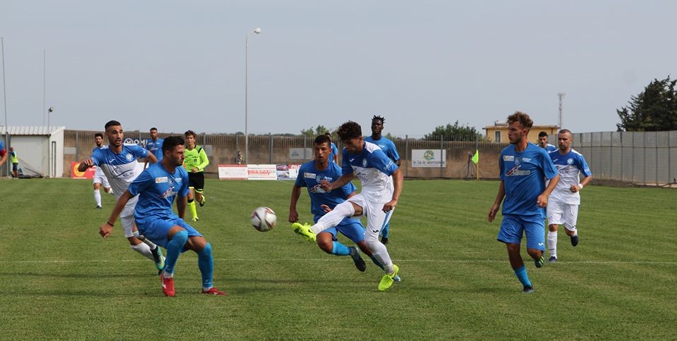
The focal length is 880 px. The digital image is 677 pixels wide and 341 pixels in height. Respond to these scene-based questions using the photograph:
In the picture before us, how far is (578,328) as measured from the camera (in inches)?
313

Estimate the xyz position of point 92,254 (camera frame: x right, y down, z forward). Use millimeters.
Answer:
(-3818, 1309, 13656)

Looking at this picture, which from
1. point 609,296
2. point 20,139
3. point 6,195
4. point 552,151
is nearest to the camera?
point 609,296

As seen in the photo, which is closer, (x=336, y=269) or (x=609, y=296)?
(x=609, y=296)

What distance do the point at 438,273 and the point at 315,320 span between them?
3.87 metres

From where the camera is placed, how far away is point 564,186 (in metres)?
15.0

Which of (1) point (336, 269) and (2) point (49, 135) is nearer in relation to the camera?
(1) point (336, 269)

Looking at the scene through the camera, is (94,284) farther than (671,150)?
No

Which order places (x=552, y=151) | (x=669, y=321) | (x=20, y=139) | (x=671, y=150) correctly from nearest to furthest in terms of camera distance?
1. (x=669, y=321)
2. (x=552, y=151)
3. (x=671, y=150)
4. (x=20, y=139)

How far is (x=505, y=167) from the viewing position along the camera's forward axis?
1018 cm

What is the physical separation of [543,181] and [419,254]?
4.24 m

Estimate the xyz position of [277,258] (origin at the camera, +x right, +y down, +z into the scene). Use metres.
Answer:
(-0.92, 1.33, 13.20)

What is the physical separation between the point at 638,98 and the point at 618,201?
169 feet

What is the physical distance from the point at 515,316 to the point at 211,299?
10.5 ft

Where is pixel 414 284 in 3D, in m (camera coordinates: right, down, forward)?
(0.93, 1.39, 10.75)

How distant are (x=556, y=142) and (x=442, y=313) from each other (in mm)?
48120

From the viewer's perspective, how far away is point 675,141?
46.0 m

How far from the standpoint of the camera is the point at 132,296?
9.65 meters

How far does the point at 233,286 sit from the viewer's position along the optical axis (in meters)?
10.5

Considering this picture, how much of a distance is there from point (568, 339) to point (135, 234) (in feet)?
21.1

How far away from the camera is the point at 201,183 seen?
72.9 feet

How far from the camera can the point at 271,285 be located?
10.5 m

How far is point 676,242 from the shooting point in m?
16.3
